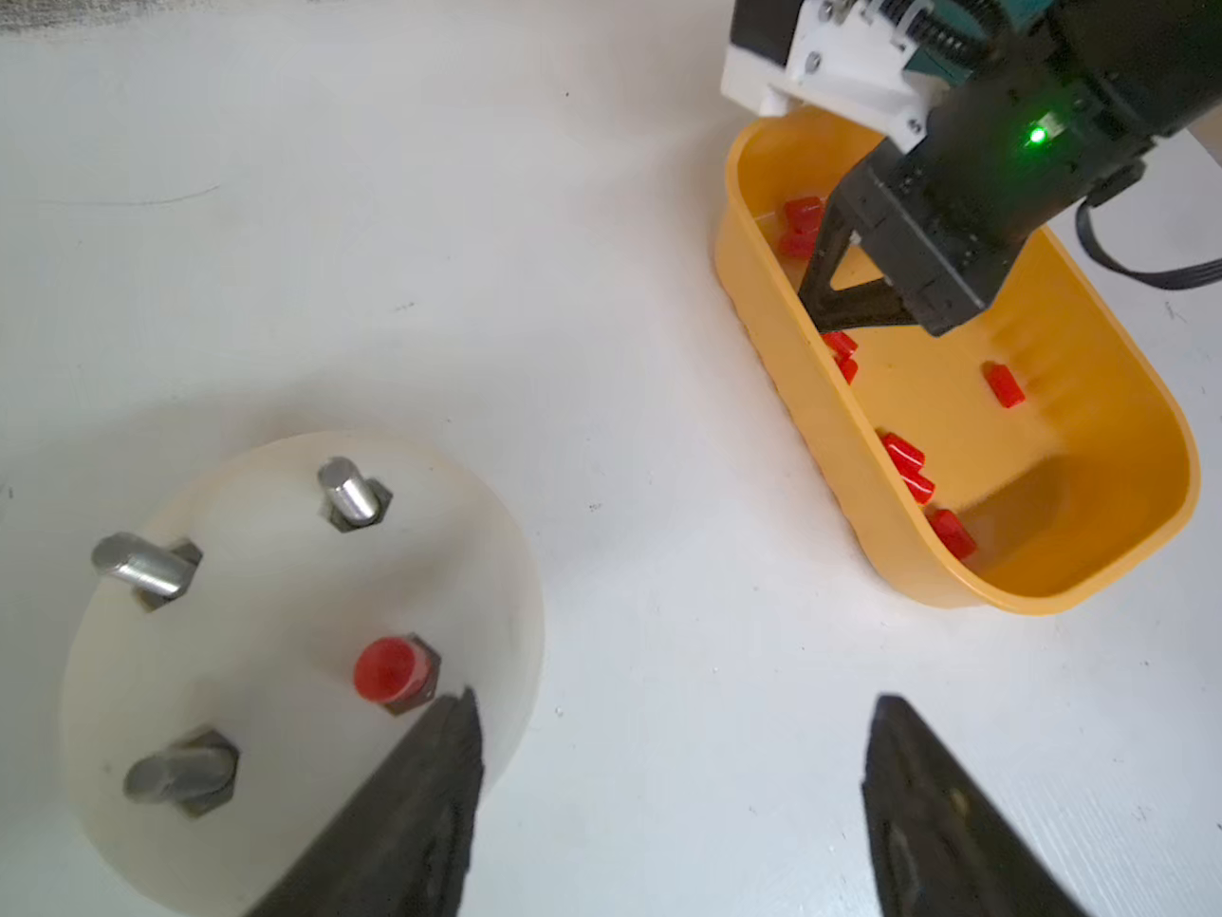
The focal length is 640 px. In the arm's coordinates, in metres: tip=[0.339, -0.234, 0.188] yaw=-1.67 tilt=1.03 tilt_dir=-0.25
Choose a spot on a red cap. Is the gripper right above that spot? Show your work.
Red cap: at (391, 668)
Where the gripper would land: (560, 758)
Error right in the image ~ -0.046 m
Error up in the image ~ 0.011 m
Image right, in the arm's axes = (cos(yaw), sin(yaw)) = (cos(-1.67), sin(-1.67)) = (-0.099, -0.995)
Image up, in the arm's axes = (-sin(yaw), cos(yaw)) = (0.995, -0.099)
Move = error right * image right + error up * image up = -0.046 * (-0.099, -0.995) + 0.011 * (0.995, -0.099) = (0.015, 0.045) m
Target = tip + move = (0.339, -0.234) + (0.015, 0.045) = (0.354, -0.189) m
Distance to move = sqrt(0.015**2 + 0.045**2) = 0.047 m
Lined up (within 0.02 m)? 0.047 >= 0.02, so no
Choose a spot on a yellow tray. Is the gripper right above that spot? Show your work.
Yellow tray: at (1077, 490)
Where the gripper would land: (560, 758)
Error right in the image ~ 0.253 m
Error up in the image ~ 0.114 m
Image right, in the arm's axes = (cos(yaw), sin(yaw)) = (cos(-1.67), sin(-1.67)) = (-0.099, -0.995)
Image up, in the arm's axes = (-sin(yaw), cos(yaw)) = (0.995, -0.099)
Move = error right * image right + error up * image up = 0.253 * (-0.099, -0.995) + 0.114 * (0.995, -0.099) = (0.088, -0.263) m
Target = tip + move = (0.339, -0.234) + (0.088, -0.263) = (0.427, -0.497) m
Distance to move = sqrt(0.088**2 + (-0.263)**2) = 0.277 m
Lined up (within 0.02 m)? 0.277 >= 0.02, so no
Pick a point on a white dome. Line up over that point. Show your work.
White dome: at (278, 589)
Where the gripper would land: (560, 758)
Error right in the image ~ -0.075 m
Error up in the image ~ 0.028 m
Image right, in the arm's axes = (cos(yaw), sin(yaw)) = (cos(-1.67), sin(-1.67)) = (-0.099, -0.995)
Image up, in the arm's axes = (-sin(yaw), cos(yaw)) = (0.995, -0.099)
Move = error right * image right + error up * image up = -0.075 * (-0.099, -0.995) + 0.028 * (0.995, -0.099) = (0.035, 0.072) m
Target = tip + move = (0.339, -0.234) + (0.035, 0.072) = (0.374, -0.162) m
Distance to move = sqrt(0.035**2 + 0.072**2) = 0.080 m
Lined up before moving (within 0.02 m)? 0.080 >= 0.02, so no
